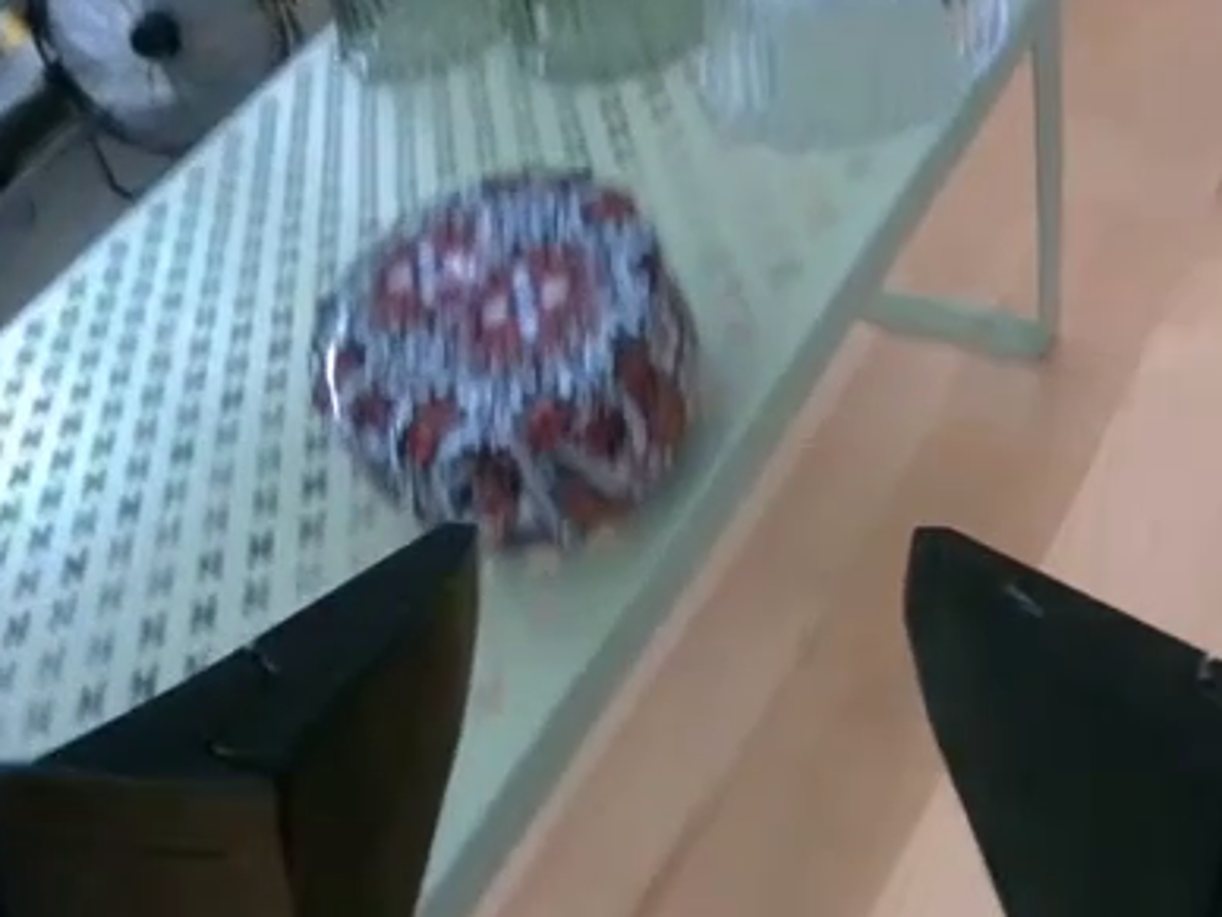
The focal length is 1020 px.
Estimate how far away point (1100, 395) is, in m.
0.320
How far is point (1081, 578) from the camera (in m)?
0.287
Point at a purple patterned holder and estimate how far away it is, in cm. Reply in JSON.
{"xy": [508, 398], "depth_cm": 15.1}
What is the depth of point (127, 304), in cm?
27.9
